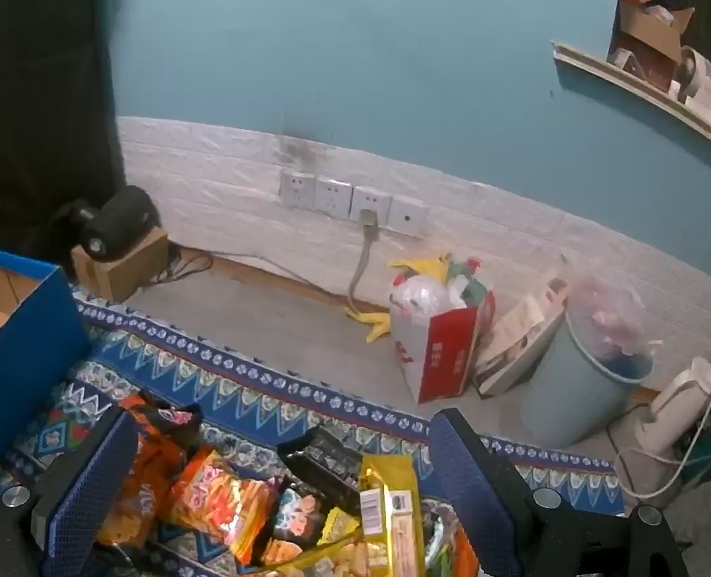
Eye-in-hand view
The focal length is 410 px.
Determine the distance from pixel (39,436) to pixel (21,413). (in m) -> 0.031
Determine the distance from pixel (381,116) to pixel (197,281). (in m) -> 0.642
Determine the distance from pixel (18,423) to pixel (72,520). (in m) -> 0.332
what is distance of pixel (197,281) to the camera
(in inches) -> 40.7
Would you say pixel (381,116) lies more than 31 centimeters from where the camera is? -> yes
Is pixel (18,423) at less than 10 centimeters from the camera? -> no
